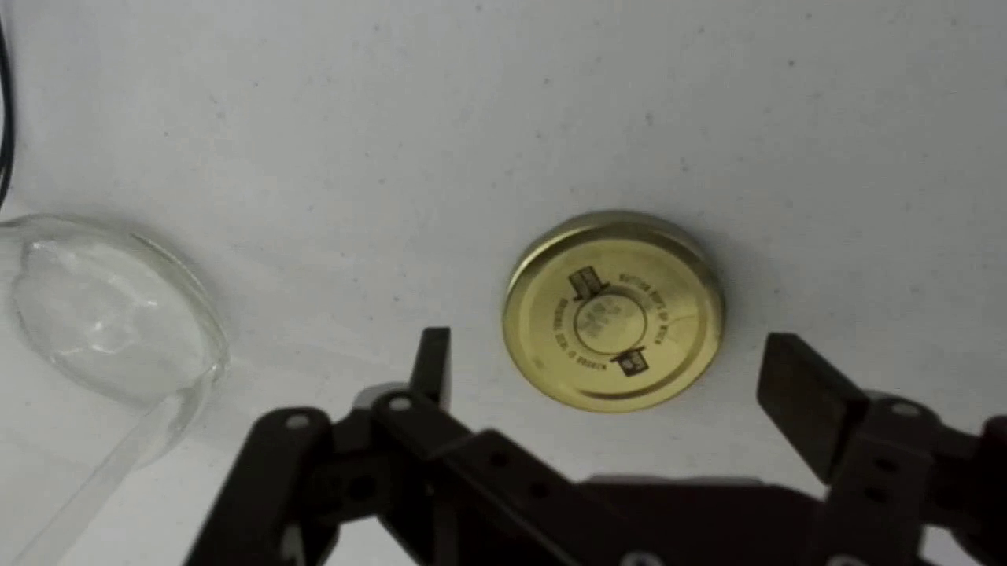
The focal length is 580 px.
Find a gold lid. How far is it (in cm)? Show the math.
Position in the image: (614, 309)
Opposite edges: (503, 312), (723, 312)
Apparent size = 723 - 503 = 220 px
Physical size ≈ 6.7 cm
Depth = focal length · physical size / apparent size = 580 · 6.7 / 220 = 17.7 cm
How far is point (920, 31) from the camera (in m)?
0.144
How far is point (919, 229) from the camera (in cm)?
16.6
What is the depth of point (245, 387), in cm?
21.3
